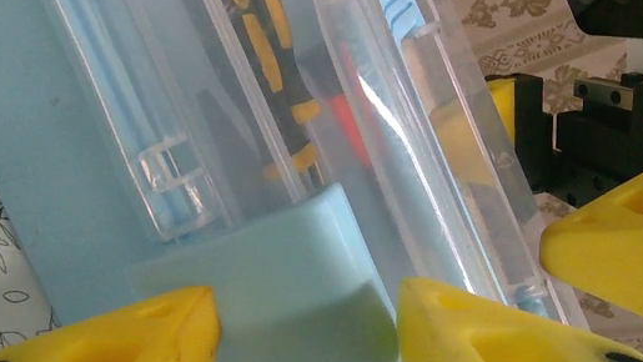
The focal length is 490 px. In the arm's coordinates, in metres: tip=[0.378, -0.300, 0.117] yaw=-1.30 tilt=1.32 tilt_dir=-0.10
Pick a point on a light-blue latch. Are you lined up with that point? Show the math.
Light-blue latch: pixel (280, 313)
Spot straight below the gripper: (305, 304)
Gap right in the picture ~ -0.003 m
Gap up in the picture ~ -0.002 m
Picture right, in the arm's axes = (cos(yaw), sin(yaw)) = (cos(-1.30), sin(-1.30)) = (0.267, -0.964)
Picture up, in the arm's axes = (-sin(yaw), cos(yaw)) = (0.964, 0.267)
Move = gap right * picture right + gap up * picture up = -0.003 * (0.267, -0.964) + (-0.002) * (0.964, 0.267) = (-0.003, 0.002) m
New position = tip + move = (0.378, -0.300) + (-0.003, 0.002) = (0.375, -0.298) m
Distance to move = sqrt((-0.003)**2 + 0.002**2) = 0.004 m
Lined up (within 0.02 m)? 0.004 < 0.02, so yes
